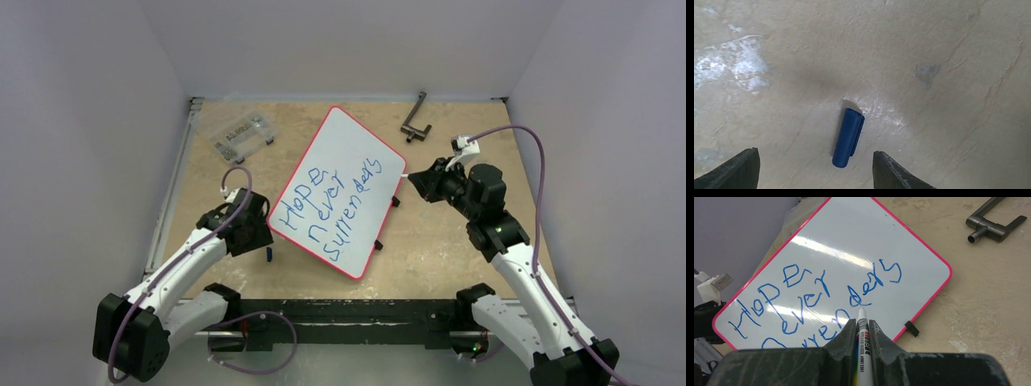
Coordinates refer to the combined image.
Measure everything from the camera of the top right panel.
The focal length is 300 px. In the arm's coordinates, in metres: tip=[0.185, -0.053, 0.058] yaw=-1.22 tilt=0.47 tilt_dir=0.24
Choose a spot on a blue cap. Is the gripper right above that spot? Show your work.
Blue cap: pixel (848, 137)
Going straight down, the gripper lands at: (813, 117)
Gap right in the image ≈ 0.023 m
Gap up in the image ≈ -0.013 m
Image right, in the arm's axes = (cos(yaw), sin(yaw)) = (cos(-1.22), sin(-1.22)) = (0.344, -0.939)
Image up, in the arm's axes = (-sin(yaw), cos(yaw)) = (0.939, 0.344)
Move = gap right × image right + gap up × image up = 0.023 × (0.344, -0.939) + (-0.013) × (0.939, 0.344) = (-0.004, -0.026) m
Goal = tip + move = (0.185, -0.053) + (-0.004, -0.026) = (0.181, -0.079) m
Distance to move = √((-0.004)² + (-0.026)²) = 0.026 m
Lined up (within 0.02 m)? 0.026 ≥ 0.02, so no
